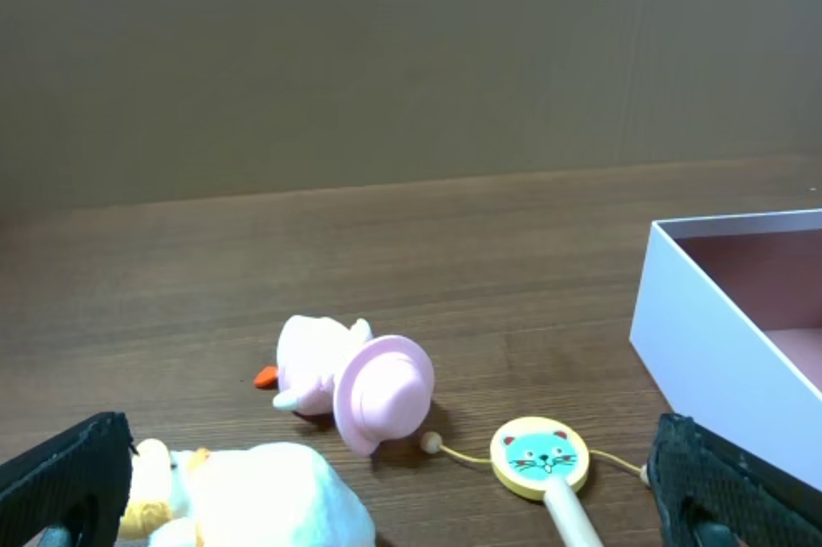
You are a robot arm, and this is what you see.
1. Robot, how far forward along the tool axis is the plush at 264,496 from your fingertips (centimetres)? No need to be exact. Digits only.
8
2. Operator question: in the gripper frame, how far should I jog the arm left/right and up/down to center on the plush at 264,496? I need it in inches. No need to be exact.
left by 2; down by 4
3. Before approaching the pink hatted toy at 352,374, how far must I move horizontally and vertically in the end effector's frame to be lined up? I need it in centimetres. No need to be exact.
left by 2; down by 11
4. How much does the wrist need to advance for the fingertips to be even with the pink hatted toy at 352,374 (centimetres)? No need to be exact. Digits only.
15
